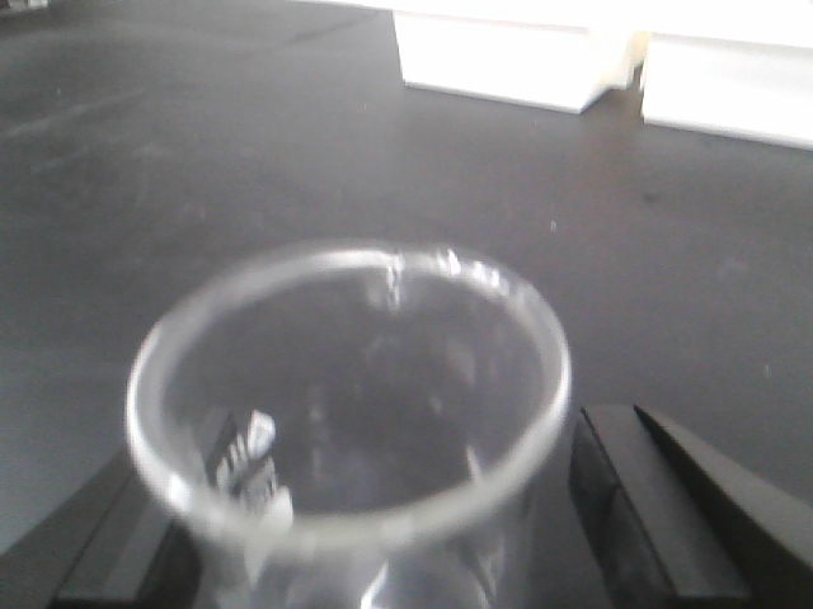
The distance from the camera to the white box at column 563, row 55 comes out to 0.336 meters.
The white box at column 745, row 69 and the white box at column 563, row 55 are 0.089 meters apart.
